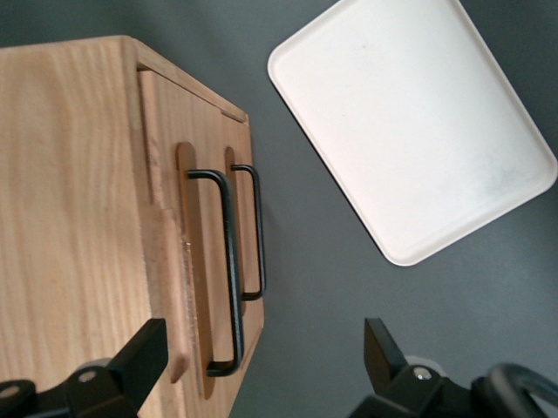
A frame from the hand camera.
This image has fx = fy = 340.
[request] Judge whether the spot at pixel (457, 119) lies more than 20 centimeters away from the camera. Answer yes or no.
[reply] Yes
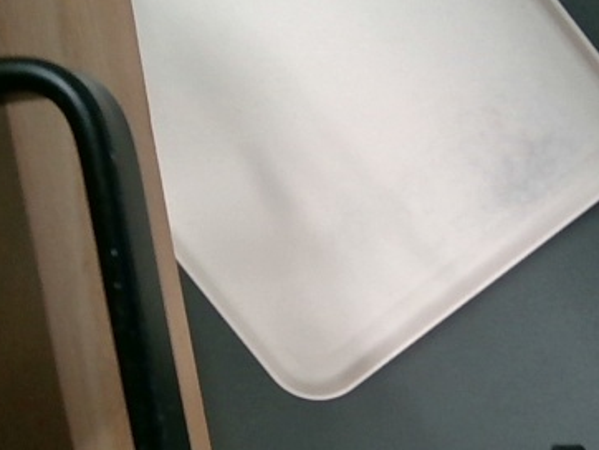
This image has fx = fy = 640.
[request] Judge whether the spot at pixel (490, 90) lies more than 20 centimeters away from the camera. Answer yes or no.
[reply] Yes
